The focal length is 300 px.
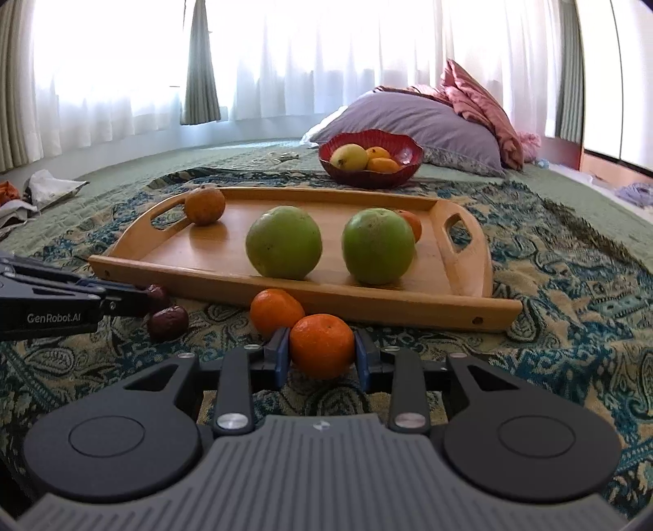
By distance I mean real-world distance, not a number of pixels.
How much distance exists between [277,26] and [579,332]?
1.89 meters

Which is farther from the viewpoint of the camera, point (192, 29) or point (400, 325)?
point (192, 29)

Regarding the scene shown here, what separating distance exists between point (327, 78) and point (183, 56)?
2.886ft

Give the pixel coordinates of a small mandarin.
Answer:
(413, 224)

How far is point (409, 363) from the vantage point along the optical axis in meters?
0.09

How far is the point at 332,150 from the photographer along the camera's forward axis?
631mm

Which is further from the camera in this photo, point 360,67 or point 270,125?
point 270,125

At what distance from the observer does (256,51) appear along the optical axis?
144.9 cm

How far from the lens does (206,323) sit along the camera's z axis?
0.20 meters

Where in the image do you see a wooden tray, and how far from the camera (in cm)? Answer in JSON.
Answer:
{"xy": [469, 261], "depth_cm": 23.0}

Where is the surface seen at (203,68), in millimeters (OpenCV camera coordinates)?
(-704, -1117, 1414)

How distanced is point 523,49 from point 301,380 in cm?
190.9

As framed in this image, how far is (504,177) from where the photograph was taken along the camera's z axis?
2.423ft

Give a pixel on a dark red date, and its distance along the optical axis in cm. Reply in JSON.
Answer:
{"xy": [157, 294], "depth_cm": 19.4}

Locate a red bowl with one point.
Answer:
[404,157]

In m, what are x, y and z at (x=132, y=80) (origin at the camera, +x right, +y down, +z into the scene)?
(-0.957, -0.903, 1.097)

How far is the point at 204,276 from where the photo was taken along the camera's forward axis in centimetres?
21.1

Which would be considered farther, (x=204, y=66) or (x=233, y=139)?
(x=233, y=139)

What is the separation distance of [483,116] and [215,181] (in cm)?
88.0

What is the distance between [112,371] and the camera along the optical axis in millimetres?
148

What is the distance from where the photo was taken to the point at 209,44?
1365 millimetres
